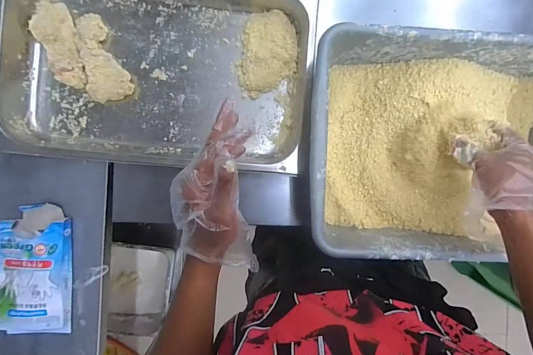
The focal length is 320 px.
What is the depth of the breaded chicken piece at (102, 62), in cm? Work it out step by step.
Opposite edges: (78, 17), (119, 101)
Actual size ≈ 16.7 cm
Size in pixels = √((119 − 78)² + (101 − 17)²) = 93 px
Depth = focal length × actual size / size in pixels = 320 × 16.7 / 93 = 57.5 cm
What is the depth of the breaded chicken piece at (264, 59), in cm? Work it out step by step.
Opposite edges: (267, 11), (267, 92)
Actual size ≈ 15.1 cm
Size in pixels = 92 − 11 = 81 px
Depth = focal length × actual size / size in pixels = 320 × 15.1 / 81 = 59.7 cm
